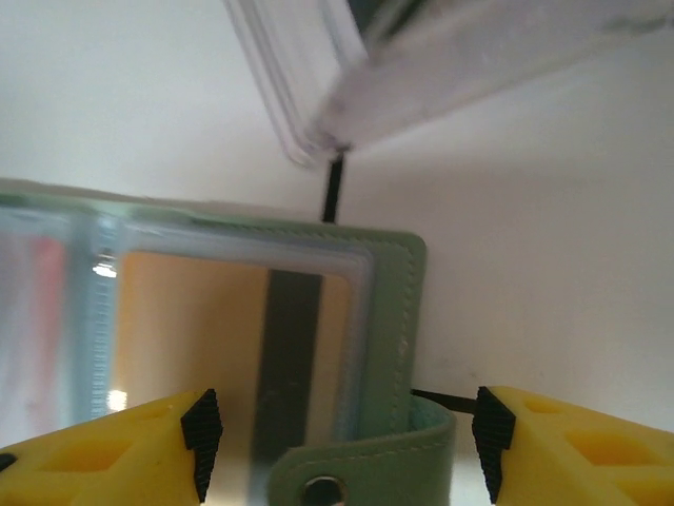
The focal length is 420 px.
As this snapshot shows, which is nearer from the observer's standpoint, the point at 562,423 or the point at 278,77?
the point at 562,423

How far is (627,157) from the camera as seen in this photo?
0.324ft

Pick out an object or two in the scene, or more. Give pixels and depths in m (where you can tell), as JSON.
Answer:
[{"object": "clear plastic box", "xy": [421, 75]}, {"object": "green snap strap", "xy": [363, 468], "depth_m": 0.089}]

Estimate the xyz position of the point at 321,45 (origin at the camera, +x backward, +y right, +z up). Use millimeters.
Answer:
(-99, -4, 50)

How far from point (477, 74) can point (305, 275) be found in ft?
0.203

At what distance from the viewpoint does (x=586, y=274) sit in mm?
102

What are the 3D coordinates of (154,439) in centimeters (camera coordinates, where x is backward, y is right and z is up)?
(-6.8, -3.0, -3.0)

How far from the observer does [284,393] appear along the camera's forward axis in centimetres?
10.0

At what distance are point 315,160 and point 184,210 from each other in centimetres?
3.5

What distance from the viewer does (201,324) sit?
100 millimetres

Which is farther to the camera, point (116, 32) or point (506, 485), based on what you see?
point (116, 32)

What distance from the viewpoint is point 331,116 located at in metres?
0.100

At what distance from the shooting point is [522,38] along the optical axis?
0.096 meters

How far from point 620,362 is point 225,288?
10.0 cm

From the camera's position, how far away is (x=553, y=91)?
0.098m

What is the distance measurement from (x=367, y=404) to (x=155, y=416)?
4.8 centimetres

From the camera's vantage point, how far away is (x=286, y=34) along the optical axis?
99 millimetres
